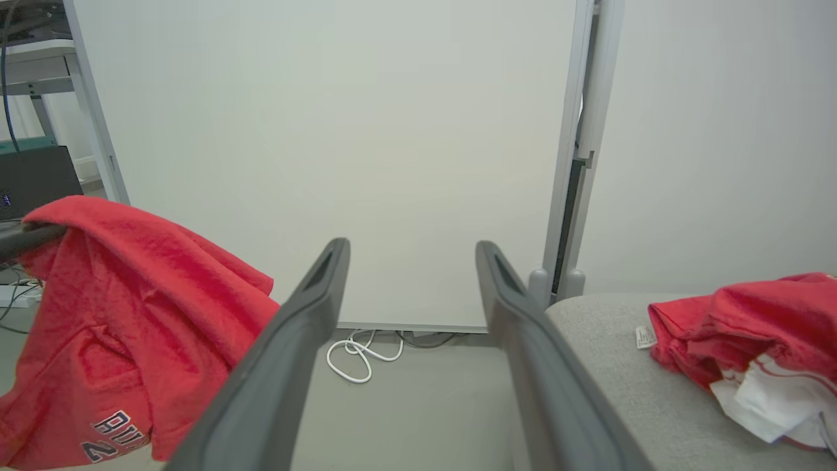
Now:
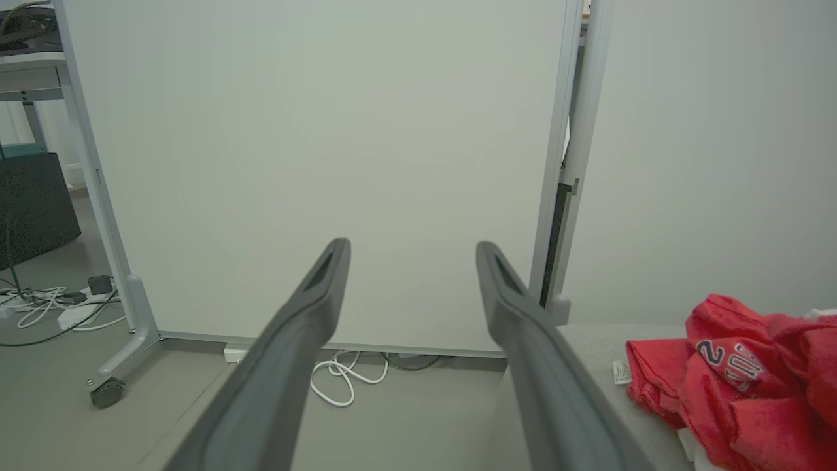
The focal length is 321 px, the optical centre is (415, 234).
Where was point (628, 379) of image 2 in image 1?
[651, 342]
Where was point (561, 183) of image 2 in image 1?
[575, 160]
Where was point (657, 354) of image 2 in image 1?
[683, 312]
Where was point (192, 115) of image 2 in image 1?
[202, 98]
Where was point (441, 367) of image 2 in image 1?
[455, 345]
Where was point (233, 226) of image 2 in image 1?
[246, 208]
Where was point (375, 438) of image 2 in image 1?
[393, 413]
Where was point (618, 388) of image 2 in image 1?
[641, 351]
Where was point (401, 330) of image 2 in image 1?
[416, 308]
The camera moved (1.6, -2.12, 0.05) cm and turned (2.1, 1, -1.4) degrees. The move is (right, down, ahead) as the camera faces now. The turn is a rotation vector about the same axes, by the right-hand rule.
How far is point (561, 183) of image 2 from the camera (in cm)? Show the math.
In image 1: (575, 160)
Lens distortion: small
Corrected for the turn = (575, 160) rotated by (-2.1, -1, 1.4) degrees = (568, 177)
Shift in x = 568 - 561 = 7 px, too small to triangulate
Depth by eye ≈ 63.4 cm
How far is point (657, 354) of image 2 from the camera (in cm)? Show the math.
In image 1: (683, 312)
Lens distortion: too large to triangulate
Depth by eye ≈ 29.2 cm
